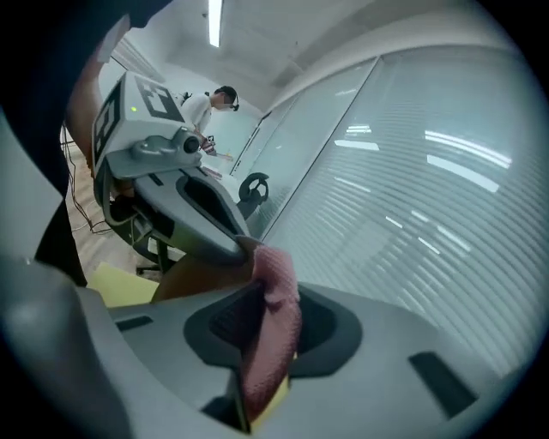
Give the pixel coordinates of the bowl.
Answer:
[198, 277]

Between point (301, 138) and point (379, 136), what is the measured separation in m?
0.533

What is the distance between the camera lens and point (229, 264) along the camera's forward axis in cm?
9.3

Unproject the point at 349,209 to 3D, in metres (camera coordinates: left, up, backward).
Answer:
(-0.252, 0.025, -0.398)

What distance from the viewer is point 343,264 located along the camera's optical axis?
0.353 metres

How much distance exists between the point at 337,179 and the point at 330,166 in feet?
0.284

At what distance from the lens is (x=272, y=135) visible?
52.80 inches

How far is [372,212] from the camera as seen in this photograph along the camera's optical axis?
33.1cm

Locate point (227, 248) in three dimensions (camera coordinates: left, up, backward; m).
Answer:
(0.034, -0.023, -0.089)

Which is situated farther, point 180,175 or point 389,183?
point 389,183

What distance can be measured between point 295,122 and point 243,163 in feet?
4.221

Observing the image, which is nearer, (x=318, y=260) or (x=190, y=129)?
(x=190, y=129)

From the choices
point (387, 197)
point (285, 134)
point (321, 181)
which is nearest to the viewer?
point (387, 197)

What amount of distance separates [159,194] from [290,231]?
55.7cm

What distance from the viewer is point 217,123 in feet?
8.423

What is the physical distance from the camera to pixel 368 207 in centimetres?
34.6

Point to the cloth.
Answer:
(273, 339)

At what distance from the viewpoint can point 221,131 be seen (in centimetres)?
269.6

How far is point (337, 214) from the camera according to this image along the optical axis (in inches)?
16.95
